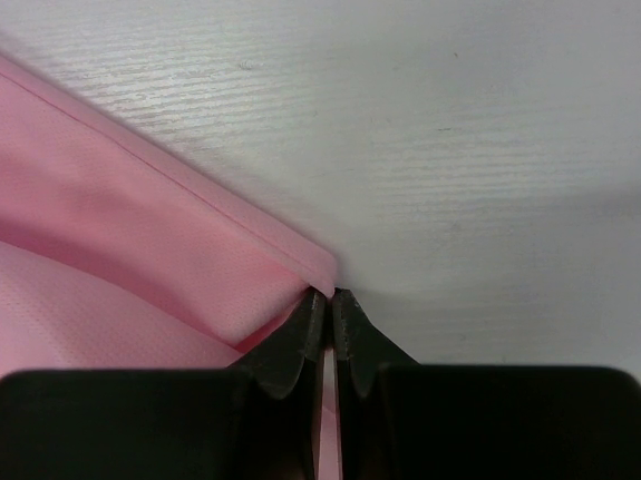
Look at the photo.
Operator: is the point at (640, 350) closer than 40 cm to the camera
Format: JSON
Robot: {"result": true}
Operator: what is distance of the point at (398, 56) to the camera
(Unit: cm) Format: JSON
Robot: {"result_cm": 14.0}
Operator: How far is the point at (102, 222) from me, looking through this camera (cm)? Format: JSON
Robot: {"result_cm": 14.5}
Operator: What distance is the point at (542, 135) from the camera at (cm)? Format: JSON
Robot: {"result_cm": 14.2}
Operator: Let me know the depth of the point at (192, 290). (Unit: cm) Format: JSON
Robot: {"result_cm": 14.6}
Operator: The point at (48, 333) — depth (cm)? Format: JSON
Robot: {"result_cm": 12.2}
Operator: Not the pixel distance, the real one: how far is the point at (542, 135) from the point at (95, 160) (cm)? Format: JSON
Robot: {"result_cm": 14.6}
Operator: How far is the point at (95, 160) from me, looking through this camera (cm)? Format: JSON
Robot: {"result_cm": 14.2}
